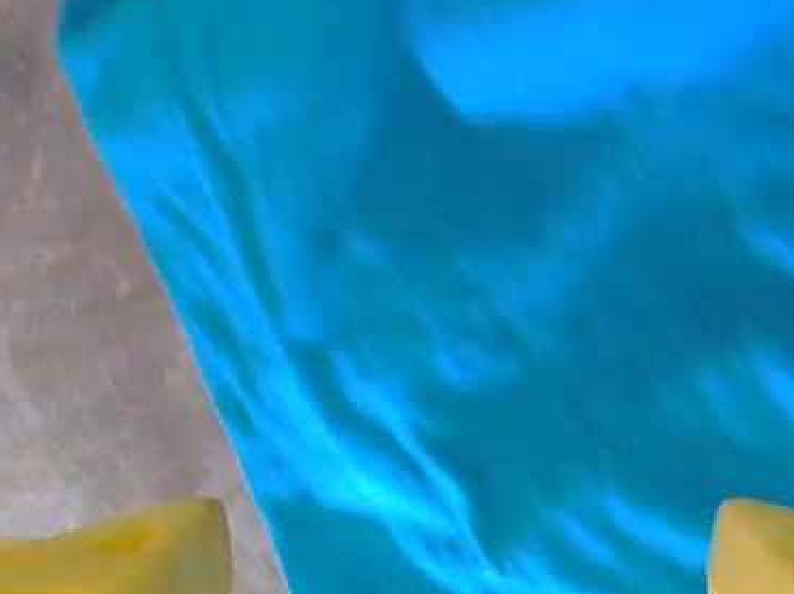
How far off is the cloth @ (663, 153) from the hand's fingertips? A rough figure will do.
64mm
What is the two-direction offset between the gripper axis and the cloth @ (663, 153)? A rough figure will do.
right by 29mm, then up by 26mm
